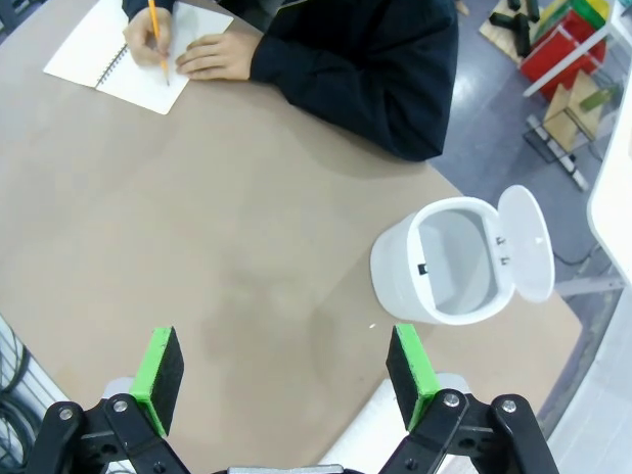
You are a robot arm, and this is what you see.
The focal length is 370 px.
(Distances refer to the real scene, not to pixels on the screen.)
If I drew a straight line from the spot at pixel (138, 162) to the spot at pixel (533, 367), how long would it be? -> approx. 26.5 inches
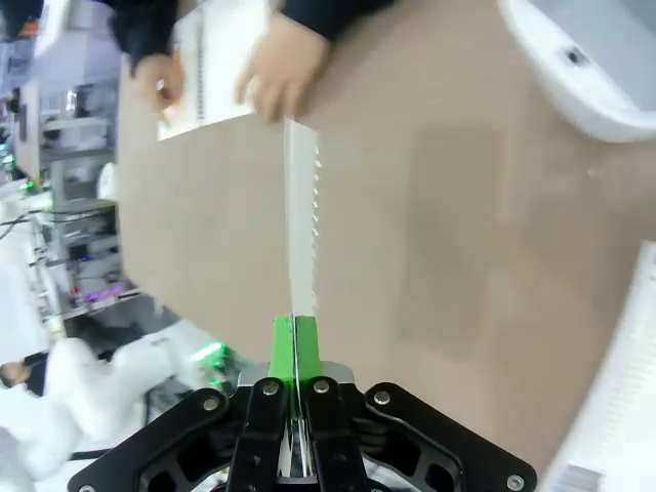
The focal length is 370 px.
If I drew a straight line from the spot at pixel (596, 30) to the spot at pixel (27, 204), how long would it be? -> approx. 93.1 inches
